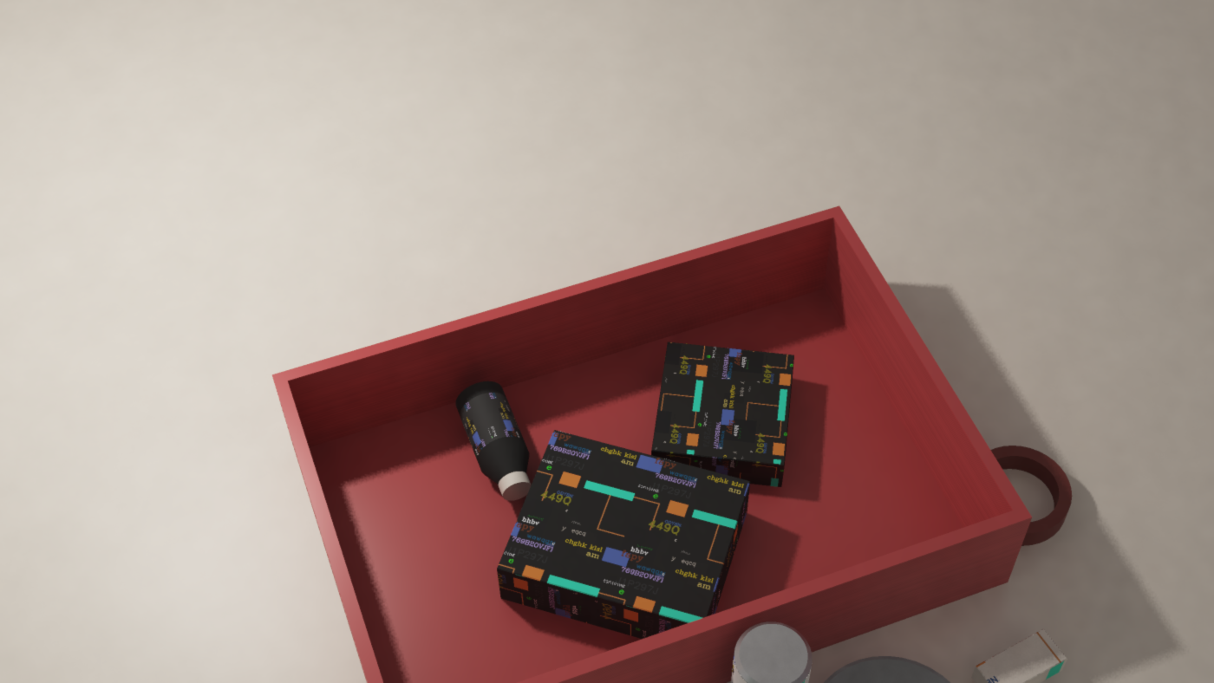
depth from camera for the bottle @ <495, 438>
=> 5.3 ft
is the spot at <949, 12> behind the box @ <623, 538> depth-wise
Return a boolean.
=> true
i need the depth for the spot at <923, 61>
=> 6.6 ft
how far the box @ <623, 538> from the bottle @ <495, 438>
=> 0.6 ft
What is the distance between the camera and the spot at <7, 637>?
=> 5.1 ft
Depth reading at the spot at <407, 427>?
=> 5.5 ft
Next, the distance between the spot at <923, 61> and the spot at <369, 544>.
=> 3.0 ft
